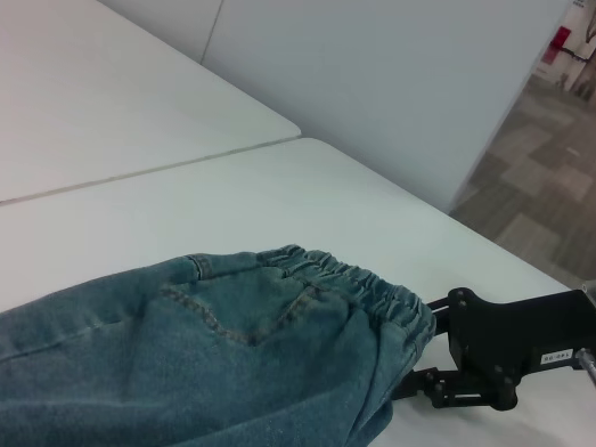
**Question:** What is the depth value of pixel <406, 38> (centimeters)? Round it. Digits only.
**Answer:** 79

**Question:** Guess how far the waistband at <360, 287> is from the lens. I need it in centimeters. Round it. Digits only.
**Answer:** 50

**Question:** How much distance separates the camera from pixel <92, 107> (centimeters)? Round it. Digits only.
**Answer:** 67

